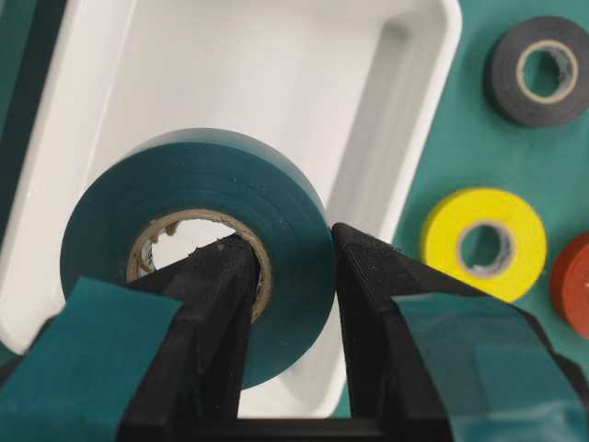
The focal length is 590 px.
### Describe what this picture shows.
A gripper with two dark fingers is at a large roll of dark tape above a white tray, with smaller black, yellow and red rolls of tape on a green surface to the right.

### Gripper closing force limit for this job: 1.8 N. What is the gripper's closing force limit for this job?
The closing force limit is 1.8 N.

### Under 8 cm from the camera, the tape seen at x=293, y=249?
No.

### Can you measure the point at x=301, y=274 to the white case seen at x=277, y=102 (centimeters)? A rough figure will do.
Approximately 25 cm.

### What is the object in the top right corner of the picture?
It is a small roll of black tape.

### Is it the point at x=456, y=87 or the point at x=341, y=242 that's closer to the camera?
The point at x=341, y=242.

